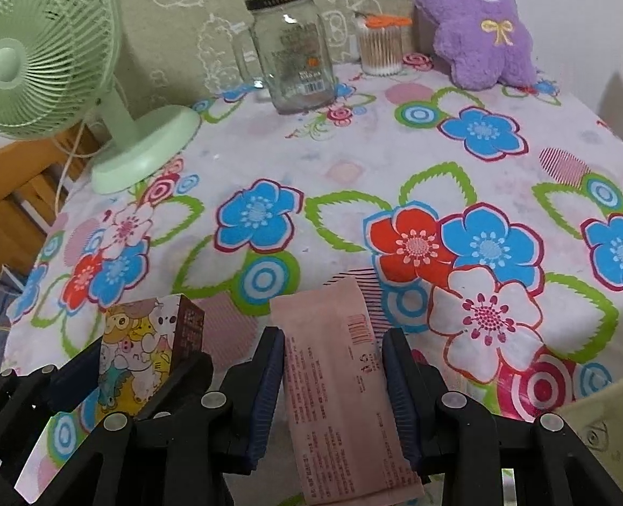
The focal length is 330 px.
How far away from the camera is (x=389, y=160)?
263mm

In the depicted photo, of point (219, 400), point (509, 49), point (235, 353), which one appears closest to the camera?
point (219, 400)

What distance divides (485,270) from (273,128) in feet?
0.845

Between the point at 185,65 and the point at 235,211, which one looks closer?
the point at 235,211

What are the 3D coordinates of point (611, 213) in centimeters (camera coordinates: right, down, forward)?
(23.4, -3.2, 17.9)

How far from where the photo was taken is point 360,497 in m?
0.085

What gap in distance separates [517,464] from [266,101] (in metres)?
0.425

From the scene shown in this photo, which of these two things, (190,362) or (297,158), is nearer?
(190,362)

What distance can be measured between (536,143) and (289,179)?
22.9 centimetres

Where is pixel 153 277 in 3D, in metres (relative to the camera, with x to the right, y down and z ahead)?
(-0.127, 0.019, 0.244)

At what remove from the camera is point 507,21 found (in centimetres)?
26.1

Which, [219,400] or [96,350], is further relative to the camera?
[96,350]

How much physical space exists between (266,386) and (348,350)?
0.039 meters

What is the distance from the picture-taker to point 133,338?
0.128 metres

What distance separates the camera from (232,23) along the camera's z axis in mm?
369

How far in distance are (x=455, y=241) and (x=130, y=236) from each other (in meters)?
0.280

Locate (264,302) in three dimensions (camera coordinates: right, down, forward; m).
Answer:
(-0.030, 0.031, 0.206)

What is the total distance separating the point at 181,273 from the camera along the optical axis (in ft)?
0.784

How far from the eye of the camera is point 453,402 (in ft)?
0.240

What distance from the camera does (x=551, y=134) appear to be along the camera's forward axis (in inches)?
9.68

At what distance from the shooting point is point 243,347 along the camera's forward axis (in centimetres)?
19.0

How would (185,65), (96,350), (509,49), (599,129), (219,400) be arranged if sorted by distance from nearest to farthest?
(219,400)
(96,350)
(599,129)
(509,49)
(185,65)

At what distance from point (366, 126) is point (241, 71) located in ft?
0.760
